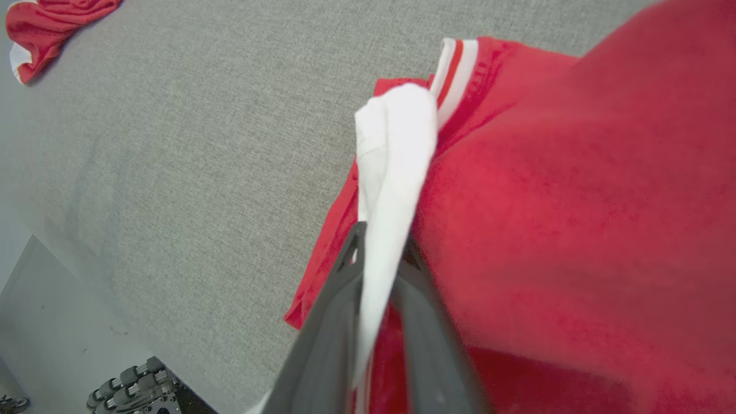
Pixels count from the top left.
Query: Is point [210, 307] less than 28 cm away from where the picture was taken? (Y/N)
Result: Y.
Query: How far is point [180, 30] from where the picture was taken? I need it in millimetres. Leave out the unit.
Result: 213
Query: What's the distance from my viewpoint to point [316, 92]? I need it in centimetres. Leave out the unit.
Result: 16.4
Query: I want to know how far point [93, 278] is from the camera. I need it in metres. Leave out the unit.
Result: 0.212
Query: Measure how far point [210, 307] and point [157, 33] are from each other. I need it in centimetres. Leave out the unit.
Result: 22.2
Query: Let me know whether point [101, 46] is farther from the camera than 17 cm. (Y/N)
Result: Y.
